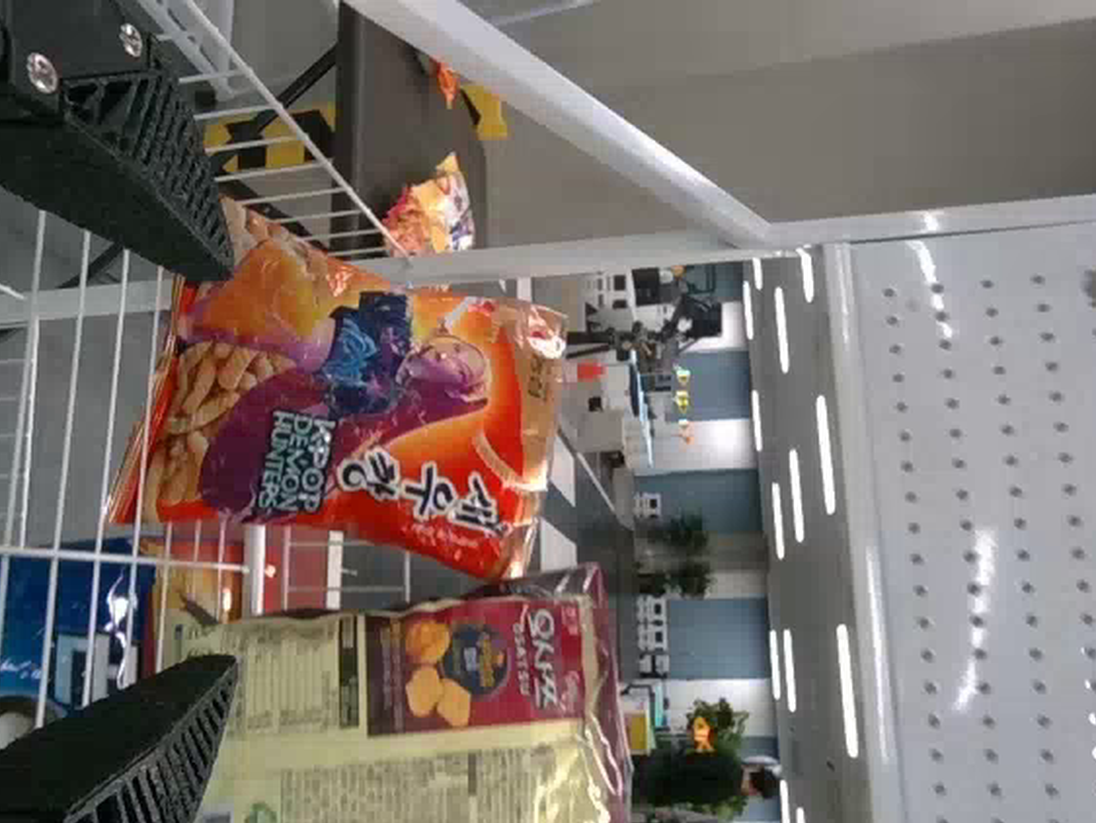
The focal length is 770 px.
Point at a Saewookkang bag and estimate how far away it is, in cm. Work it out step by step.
Location: (338, 400)
Edges: (160, 357), (544, 474)
Apparent size = sqrt((544 - 160)**2 + (474 - 357)**2) = 401 px
True size ~ 20.6 cm
Depth = focal length * true size / apparent size = 770 * 20.6 / 401 = 39.6 cm
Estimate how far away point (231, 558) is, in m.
0.450
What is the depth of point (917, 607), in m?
0.385
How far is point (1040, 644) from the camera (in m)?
0.372
